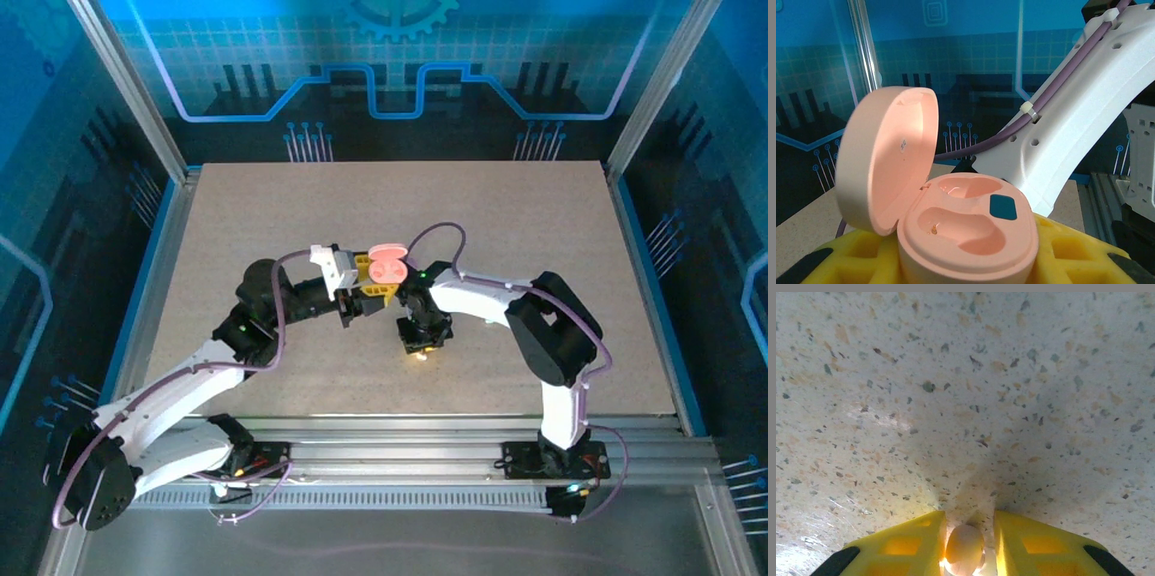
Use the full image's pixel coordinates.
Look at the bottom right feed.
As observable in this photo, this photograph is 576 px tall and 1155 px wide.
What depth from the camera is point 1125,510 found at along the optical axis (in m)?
0.084

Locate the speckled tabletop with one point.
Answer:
(965, 380)

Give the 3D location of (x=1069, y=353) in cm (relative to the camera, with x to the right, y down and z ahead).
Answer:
(2.7, -2.2, 6.0)

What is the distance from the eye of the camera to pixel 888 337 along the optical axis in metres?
0.063

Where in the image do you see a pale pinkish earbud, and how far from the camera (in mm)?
[964,549], 89 mm

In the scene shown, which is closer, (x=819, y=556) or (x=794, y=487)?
(x=794, y=487)

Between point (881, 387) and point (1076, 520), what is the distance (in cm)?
8.4

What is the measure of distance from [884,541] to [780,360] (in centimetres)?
6.2

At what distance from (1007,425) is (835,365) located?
0.054 m

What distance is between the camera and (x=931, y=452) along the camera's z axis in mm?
79

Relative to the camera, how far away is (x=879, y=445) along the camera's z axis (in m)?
0.080

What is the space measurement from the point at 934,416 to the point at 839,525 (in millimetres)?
73

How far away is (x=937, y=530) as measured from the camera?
0.073 metres

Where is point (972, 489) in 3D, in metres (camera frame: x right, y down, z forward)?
(0.002, 0.020, 0.086)

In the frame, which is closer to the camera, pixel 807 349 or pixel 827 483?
pixel 807 349

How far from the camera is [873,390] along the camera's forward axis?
7.1cm

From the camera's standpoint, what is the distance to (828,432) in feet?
0.261

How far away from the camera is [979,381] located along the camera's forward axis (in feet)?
0.217

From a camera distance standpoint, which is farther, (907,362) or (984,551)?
(984,551)
